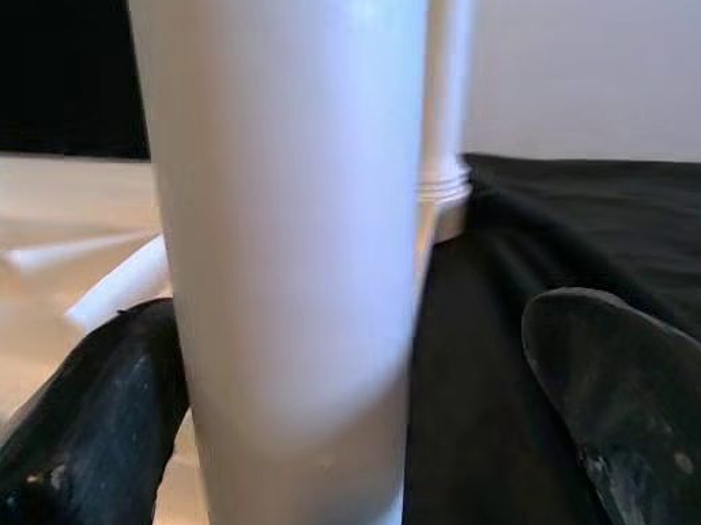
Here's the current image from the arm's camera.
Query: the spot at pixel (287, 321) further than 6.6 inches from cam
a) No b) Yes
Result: a) No
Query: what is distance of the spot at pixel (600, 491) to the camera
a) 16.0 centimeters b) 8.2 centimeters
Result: b) 8.2 centimeters
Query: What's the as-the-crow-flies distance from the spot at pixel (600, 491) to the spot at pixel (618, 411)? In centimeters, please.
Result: 1.5 centimeters.
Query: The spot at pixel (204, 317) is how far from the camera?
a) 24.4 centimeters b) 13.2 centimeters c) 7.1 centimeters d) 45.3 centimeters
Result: c) 7.1 centimeters
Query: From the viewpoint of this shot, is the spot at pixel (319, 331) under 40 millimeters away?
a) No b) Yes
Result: a) No
